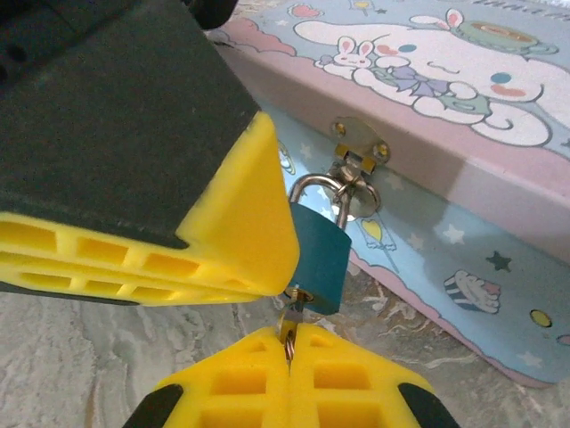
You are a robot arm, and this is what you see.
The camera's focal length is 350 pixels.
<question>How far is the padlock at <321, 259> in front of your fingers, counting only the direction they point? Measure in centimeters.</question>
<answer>~1.2 centimeters</answer>
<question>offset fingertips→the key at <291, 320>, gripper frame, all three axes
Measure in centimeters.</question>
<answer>Right: 0.0 centimeters, up: 0.9 centimeters, forward: 0.0 centimeters</answer>
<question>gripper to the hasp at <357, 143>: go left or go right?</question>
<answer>Right</answer>
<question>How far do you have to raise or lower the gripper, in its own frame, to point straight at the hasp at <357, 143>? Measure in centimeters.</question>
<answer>Up: 4.6 centimeters</answer>
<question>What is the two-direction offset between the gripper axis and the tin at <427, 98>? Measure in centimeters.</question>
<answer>Right: 4.1 centimeters, up: 5.9 centimeters</answer>
